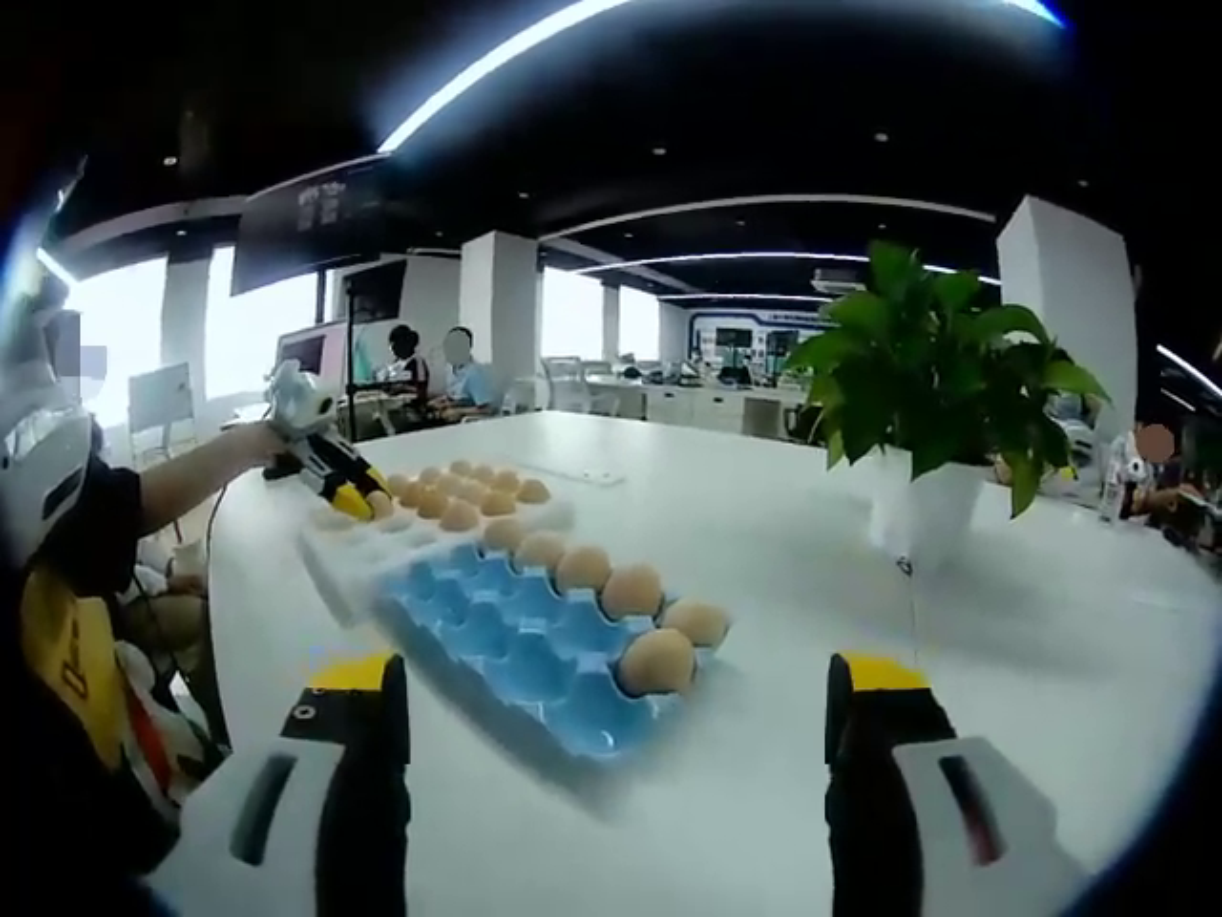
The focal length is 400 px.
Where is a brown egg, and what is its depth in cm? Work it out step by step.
Location: (634, 587)
Endpoints: (602, 594), (661, 587)
Size in the image = √((661 - 602)² + (594 - 587)²) = 59 px
Real size ≈ 4.0 cm
Distance from the camera = focal length · real size / size in the image = 400 · 4.0 / 59 = 27.1 cm
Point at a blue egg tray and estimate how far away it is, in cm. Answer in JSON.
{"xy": [485, 621], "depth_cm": 24.4}
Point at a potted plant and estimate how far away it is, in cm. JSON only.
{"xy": [944, 377], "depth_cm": 27.1}
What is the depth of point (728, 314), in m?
5.43
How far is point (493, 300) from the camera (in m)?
4.09
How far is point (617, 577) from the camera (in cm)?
27.1
